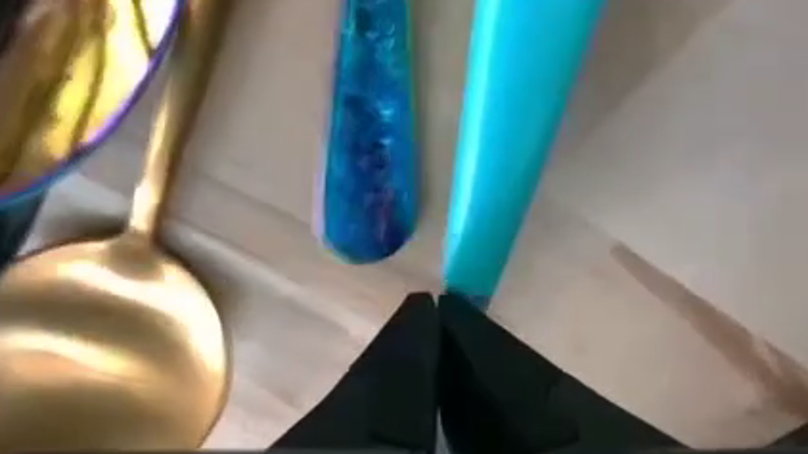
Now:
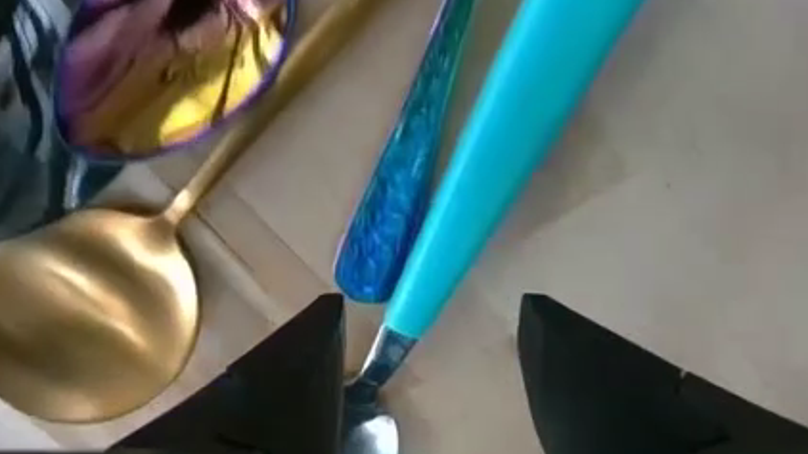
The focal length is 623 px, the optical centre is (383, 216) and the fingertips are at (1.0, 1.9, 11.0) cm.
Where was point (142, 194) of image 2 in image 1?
[92, 213]
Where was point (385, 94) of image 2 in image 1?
out of view
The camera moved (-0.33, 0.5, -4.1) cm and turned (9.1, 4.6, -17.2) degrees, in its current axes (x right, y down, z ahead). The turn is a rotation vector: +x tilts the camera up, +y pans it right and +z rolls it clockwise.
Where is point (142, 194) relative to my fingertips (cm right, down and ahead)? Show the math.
Match in image 1: (92, 213)
Lens distortion: small
Without the rotation = (92, 213) rotated by (-9.1, -4.6, 17.2) degrees = (29, 215)
Shift in x = 29 - 142 = -113 px
Pixels from centre = 29 - 383 = -354 px
Depth = (focal length * move right - pixels from centre * move ahead) / shift = (623 * (-0.33) - (-354) * (-4.1)) / (-113) = (-205.59 - 1451.4) / (-113) = -1656.99 / (-113) = 14.7 cm
Right of the camera = (x - centre x) * depth / focal length = (142 - 383) * 14.7 / 623 = -5.7 cm
Down from the camera = (y - centre y) * depth / focal length = (194 - 216) * 14.7 / 623 = -0.5 cm
From the fingertips = (right, down, depth) - fingertips = (-5.7, -0.5, 14.7) - (1.0, 1.9, 11.0) = (-6.7, -2.4, 3.7) cm
Between the fingers? no
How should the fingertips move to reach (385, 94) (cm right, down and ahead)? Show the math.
Match in image 1: out of view, so can't triangulate
Depth: about 13.3 cm
Right of the camera = (x - centre x) * depth / focal length = (385 - 383) * 13.3 / 623 = 0.0 cm
Down from the camera = (y - centre y) * depth / focal length = (94 - 216) * 13.3 / 623 = -2.6 cm
From the fingertips = (right, down, depth) - fingertips = (0.0, -2.6, 13.3) - (1.0, 1.9, 11.0) = (-1.0, -4.5, 2.3) cm
Between the fingers? no
